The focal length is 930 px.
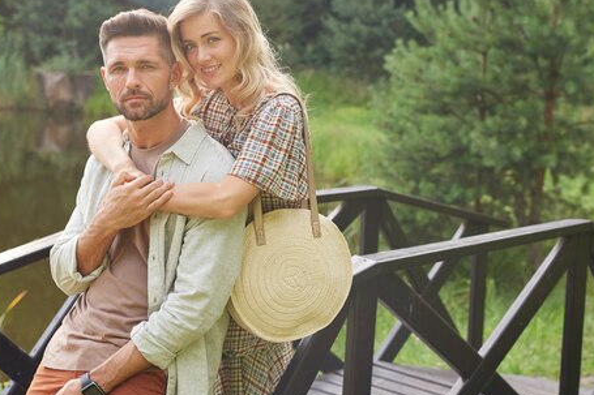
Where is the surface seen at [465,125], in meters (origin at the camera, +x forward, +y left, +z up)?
(6.98, -1.26, 0.54)

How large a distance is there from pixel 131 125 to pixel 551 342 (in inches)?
165

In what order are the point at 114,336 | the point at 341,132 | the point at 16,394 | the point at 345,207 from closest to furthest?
1. the point at 114,336
2. the point at 16,394
3. the point at 345,207
4. the point at 341,132

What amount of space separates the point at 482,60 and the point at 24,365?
5.22 metres

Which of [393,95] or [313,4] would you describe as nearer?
[393,95]

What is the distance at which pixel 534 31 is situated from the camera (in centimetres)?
678

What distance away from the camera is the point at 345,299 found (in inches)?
82.4

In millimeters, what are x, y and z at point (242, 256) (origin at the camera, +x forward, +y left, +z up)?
(2011, 119, -127)

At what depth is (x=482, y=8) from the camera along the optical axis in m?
7.15

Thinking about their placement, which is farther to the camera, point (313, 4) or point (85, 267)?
point (313, 4)

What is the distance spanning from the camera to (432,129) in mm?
7062

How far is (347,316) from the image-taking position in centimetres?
240

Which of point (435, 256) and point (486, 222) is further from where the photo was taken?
point (486, 222)

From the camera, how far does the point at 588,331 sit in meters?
6.09

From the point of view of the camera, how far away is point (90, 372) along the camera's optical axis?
189cm

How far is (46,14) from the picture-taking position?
2549 centimetres

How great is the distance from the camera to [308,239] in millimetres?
2059

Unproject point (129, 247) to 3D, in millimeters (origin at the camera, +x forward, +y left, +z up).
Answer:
(2037, 369, -110)

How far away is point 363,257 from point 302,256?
40 cm

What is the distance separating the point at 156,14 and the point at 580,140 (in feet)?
18.4

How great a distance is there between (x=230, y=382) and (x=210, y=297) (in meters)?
0.39

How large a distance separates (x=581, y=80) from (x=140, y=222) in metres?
5.51

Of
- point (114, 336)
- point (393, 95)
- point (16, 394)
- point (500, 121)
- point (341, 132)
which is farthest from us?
point (341, 132)
